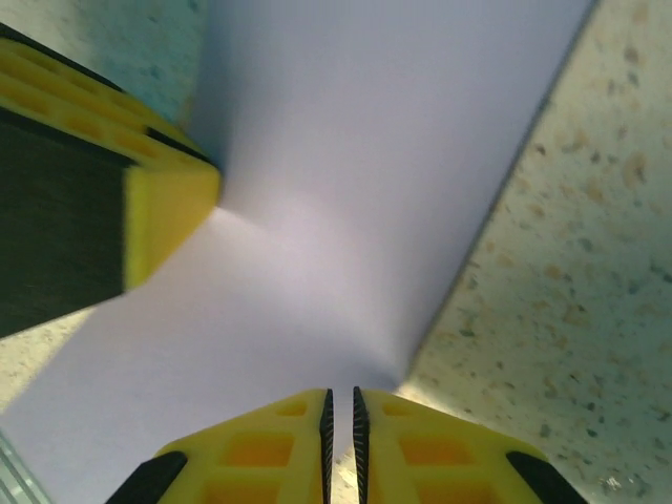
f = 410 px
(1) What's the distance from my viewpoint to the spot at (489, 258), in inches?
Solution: 3.5in.
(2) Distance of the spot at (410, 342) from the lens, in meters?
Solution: 0.103m.
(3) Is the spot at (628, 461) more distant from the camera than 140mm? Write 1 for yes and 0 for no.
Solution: 0
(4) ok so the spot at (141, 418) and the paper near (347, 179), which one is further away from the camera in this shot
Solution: The spot at (141, 418).
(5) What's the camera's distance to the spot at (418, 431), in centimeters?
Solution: 7.0cm.
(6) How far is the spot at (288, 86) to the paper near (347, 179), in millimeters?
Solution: 31mm.
